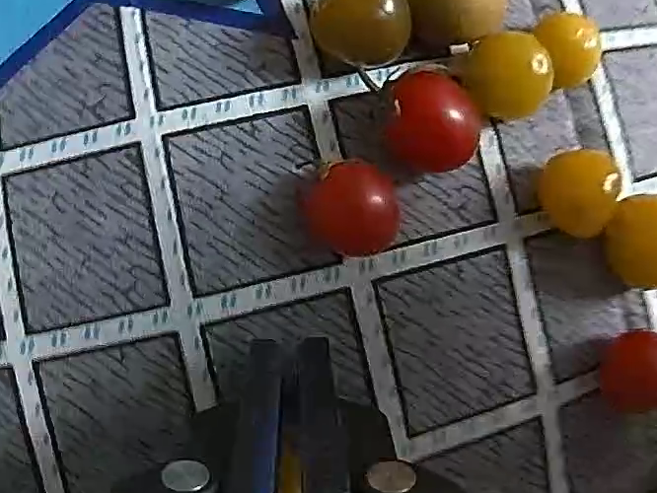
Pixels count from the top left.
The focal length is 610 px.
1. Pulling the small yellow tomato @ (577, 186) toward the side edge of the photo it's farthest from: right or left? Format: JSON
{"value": "left"}
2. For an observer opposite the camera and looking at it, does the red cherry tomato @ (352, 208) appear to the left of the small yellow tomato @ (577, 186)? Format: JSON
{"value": "no"}
